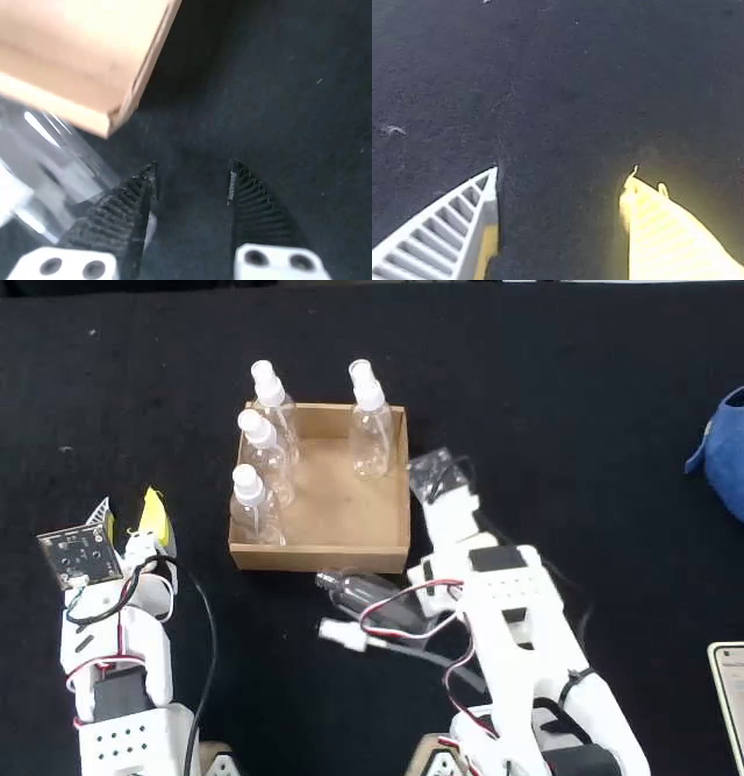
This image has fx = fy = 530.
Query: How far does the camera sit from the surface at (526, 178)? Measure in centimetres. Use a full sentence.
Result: The surface at (526, 178) is at a depth of 29.6cm.
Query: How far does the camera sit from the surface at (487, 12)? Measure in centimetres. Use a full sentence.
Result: The photo places the surface at (487, 12) at a depth of 42.2cm.
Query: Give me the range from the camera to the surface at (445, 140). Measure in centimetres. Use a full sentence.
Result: Relative to the camera, the surface at (445, 140) sits at a depth of 31.3cm.
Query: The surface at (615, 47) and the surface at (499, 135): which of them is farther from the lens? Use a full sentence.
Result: In this photo, of the surface at (615, 47) and the surface at (499, 135), the more distant one is the surface at (615, 47).
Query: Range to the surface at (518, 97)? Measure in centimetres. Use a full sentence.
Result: In this image, the depth of the surface at (518, 97) is roughly 34.6cm.
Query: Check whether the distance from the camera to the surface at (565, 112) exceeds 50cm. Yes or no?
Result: No
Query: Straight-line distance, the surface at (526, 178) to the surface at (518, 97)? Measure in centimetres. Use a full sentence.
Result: From the surface at (526, 178) to the surface at (518, 97) it is 7.1cm.
